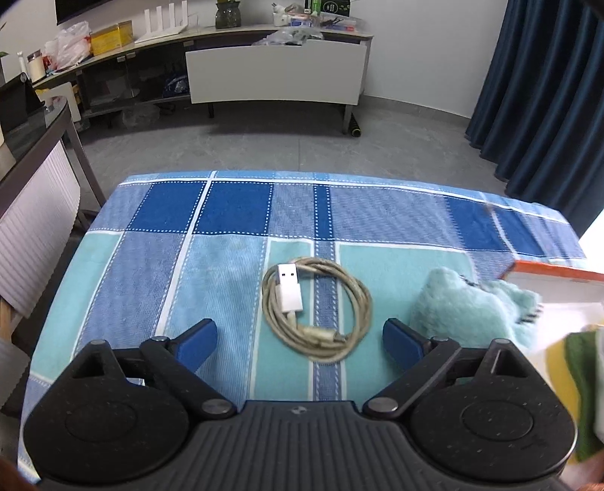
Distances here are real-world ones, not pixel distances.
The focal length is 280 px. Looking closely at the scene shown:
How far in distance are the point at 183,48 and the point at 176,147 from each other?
42.2 centimetres

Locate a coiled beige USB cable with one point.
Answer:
(315, 308)

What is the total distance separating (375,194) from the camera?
252mm

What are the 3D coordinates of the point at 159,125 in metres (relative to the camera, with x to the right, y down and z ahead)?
(-0.678, -0.636, 1.122)

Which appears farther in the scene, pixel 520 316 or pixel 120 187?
pixel 120 187

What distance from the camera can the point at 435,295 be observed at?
0.131 metres

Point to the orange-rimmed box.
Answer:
[559,270]

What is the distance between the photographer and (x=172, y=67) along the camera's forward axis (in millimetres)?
869

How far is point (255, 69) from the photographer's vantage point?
0.789 metres

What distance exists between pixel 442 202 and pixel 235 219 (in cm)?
19.9

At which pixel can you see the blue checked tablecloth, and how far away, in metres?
[227, 264], 0.193 metres

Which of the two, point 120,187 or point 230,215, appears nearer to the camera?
point 230,215

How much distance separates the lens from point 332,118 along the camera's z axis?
1197 mm

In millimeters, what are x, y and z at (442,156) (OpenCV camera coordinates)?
(638, -457, 1099)

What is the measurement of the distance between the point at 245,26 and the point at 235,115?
1.449ft

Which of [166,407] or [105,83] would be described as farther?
[105,83]

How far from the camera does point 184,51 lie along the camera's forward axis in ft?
2.666

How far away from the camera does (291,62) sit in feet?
2.543

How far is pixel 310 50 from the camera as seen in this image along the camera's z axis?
74.2 cm

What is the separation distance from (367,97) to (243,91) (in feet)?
2.513
